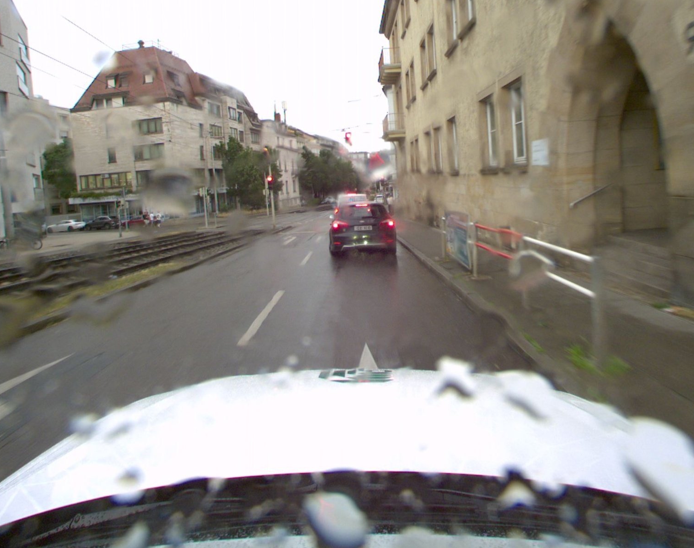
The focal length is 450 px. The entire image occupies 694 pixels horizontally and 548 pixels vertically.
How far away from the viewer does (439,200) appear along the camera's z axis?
57.0 ft

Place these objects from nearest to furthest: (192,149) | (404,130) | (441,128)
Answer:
(441,128)
(404,130)
(192,149)

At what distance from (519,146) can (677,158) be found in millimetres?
5284

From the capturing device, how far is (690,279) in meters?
4.69

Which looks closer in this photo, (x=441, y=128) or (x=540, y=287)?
(x=540, y=287)

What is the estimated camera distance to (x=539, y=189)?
8.05m

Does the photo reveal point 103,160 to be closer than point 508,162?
No

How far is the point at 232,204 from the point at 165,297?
5509 centimetres

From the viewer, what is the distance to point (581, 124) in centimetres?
691

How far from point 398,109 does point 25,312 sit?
26.1 m

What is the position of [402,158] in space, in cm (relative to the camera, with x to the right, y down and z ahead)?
(373, -774, 2921)

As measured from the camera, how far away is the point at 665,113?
4.59 metres

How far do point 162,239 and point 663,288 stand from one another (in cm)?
2361

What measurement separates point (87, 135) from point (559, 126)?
62.4m

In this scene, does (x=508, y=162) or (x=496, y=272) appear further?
(x=508, y=162)

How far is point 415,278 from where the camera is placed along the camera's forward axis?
8264 millimetres

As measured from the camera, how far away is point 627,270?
6063mm

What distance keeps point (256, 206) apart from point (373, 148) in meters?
39.2

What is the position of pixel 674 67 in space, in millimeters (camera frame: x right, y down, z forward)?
(3444, -2134, 4383)

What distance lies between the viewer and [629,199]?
7516 mm

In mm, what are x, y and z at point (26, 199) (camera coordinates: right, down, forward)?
(-24666, -5792, 34027)

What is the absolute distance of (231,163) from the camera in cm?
6051

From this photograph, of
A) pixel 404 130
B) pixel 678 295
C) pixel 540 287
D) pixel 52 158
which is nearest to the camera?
pixel 678 295
